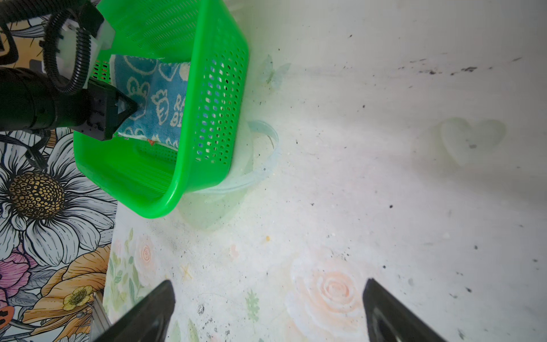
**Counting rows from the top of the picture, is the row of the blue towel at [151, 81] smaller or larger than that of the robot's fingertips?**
smaller

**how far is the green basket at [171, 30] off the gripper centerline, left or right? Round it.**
left 15 cm

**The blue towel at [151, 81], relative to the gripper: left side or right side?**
left

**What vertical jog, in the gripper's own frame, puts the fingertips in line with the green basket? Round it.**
up 15 cm

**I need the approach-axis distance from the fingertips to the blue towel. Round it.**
33 cm

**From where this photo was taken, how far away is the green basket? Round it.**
30 cm

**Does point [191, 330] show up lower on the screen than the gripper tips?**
yes

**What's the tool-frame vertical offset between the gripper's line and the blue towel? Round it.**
up 8 cm

